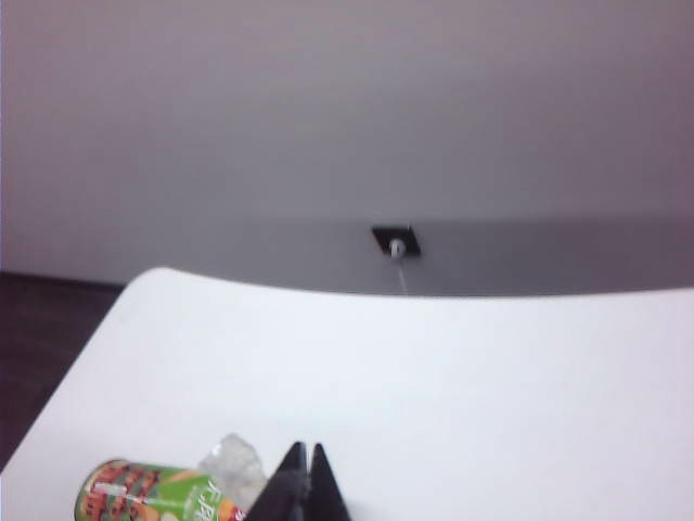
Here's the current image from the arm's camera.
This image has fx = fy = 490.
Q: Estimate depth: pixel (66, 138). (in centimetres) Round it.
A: About 111 centimetres
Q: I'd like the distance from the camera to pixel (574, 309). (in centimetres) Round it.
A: About 45 centimetres
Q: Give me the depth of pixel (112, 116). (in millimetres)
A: About 993 millimetres
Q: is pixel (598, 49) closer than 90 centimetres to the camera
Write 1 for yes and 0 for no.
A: 1
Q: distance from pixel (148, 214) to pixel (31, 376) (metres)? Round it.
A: About 0.92 metres
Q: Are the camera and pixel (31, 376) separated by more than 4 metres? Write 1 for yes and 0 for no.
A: 0
